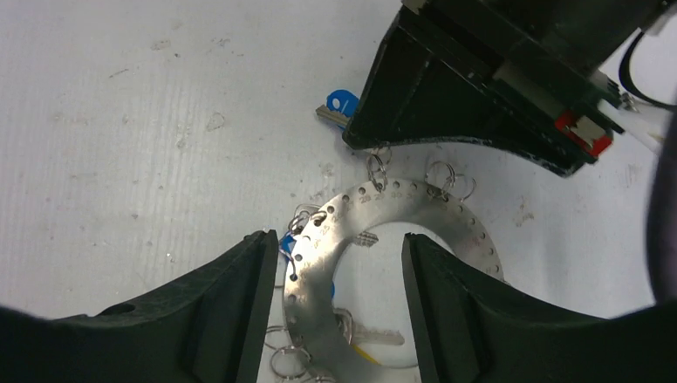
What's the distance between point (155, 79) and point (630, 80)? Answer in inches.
approx 13.3 in
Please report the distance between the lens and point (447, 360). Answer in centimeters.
8.9 cm, roughly.
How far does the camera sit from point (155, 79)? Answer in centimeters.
Estimated at 22.9 cm.
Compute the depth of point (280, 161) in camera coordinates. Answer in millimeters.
Roughly 232 mm.
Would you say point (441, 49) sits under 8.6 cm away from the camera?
No.
